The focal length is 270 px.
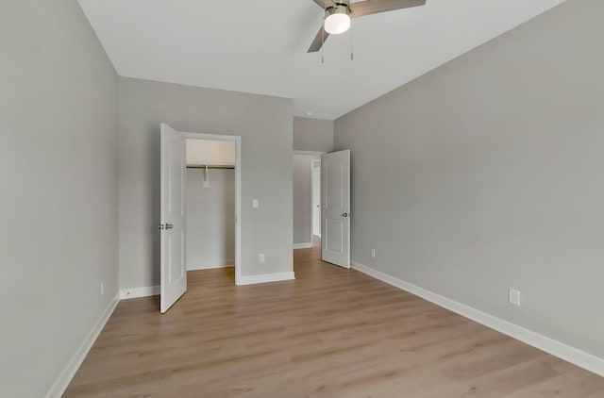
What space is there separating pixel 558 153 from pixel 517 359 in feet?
5.43

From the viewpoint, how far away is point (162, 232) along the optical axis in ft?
9.53

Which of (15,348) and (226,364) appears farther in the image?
(226,364)

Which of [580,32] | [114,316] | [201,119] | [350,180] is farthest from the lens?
[350,180]

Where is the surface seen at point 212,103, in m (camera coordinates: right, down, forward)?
(-1.23, -1.32, 3.71)

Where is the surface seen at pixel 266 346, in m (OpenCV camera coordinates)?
(-0.30, 1.25, 2.27)

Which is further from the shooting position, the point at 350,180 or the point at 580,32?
the point at 350,180

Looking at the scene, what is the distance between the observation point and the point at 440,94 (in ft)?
10.2

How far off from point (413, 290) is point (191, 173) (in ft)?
12.7

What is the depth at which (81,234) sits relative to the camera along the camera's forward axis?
210cm

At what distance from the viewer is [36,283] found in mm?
1477

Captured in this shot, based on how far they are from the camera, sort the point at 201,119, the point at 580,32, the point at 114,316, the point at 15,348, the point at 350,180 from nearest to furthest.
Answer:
the point at 15,348 < the point at 580,32 < the point at 114,316 < the point at 201,119 < the point at 350,180

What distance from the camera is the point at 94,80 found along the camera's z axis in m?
2.45

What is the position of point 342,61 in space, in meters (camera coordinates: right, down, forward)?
(0.45, -1.53, 2.99)

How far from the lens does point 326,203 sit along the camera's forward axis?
5.19 meters

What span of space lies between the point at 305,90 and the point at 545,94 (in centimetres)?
258

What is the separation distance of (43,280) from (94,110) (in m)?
1.61

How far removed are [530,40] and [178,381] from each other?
3.84m

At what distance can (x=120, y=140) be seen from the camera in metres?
3.29

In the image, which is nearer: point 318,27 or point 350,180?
point 318,27

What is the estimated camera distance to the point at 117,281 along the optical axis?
322cm

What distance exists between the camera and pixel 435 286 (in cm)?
319

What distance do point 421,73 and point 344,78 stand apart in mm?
922
